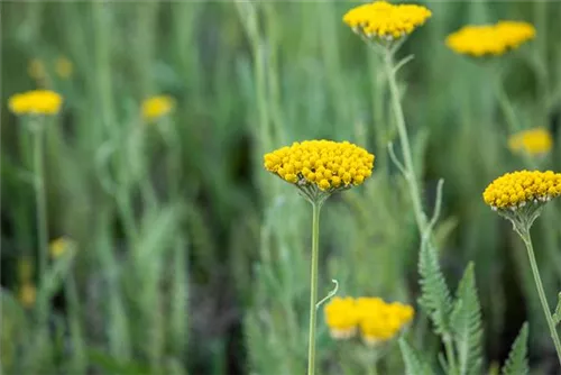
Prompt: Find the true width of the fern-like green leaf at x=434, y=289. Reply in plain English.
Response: Looks like 18 mm.

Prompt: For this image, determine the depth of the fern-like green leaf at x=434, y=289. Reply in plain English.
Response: Roughly 1016 mm.

